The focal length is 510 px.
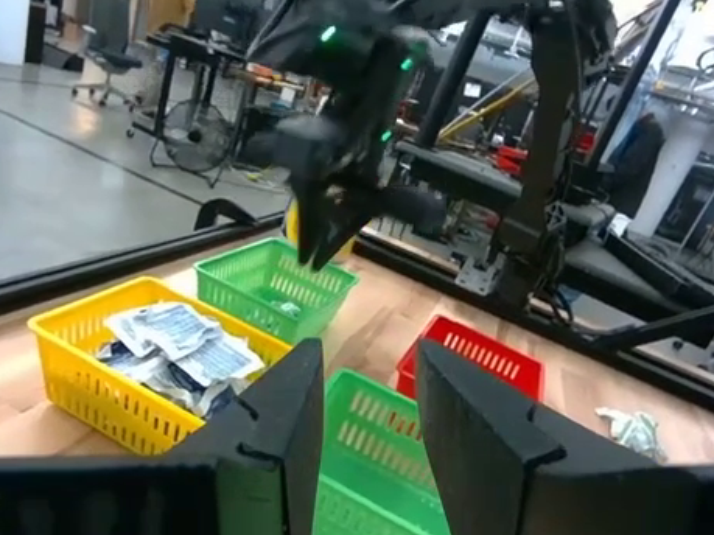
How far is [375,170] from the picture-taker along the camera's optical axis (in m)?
0.40

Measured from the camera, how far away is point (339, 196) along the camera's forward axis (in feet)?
1.33

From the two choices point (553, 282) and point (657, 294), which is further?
point (657, 294)

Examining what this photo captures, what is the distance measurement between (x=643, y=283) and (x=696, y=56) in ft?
11.34

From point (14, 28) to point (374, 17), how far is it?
17.979 feet

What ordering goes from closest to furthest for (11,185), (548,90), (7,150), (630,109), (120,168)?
1. (548,90)
2. (630,109)
3. (11,185)
4. (7,150)
5. (120,168)

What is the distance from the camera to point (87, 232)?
7.996ft

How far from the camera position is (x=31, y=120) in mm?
3673

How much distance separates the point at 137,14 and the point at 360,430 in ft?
15.90

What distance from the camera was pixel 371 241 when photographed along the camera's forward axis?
84.0 cm

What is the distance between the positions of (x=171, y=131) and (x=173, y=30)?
2.636ft

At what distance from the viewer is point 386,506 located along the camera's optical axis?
34.7 centimetres

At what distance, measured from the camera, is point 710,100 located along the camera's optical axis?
3.64m

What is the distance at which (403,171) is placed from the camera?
4.139 feet

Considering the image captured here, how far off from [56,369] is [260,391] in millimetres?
279

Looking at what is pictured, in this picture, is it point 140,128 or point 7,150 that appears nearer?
point 7,150

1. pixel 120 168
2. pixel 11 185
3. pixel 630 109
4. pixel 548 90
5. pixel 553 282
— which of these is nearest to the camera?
pixel 548 90

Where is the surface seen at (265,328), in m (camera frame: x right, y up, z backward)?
(-0.080, -0.053, -0.435)

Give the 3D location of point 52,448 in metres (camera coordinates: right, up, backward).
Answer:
(-0.181, -0.108, -0.285)

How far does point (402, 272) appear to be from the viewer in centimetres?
79.9

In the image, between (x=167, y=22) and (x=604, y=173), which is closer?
(x=604, y=173)

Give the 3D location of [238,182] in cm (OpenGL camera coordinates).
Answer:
(-95.2, 67.9, -399.6)

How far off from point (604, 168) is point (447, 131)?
42.0cm
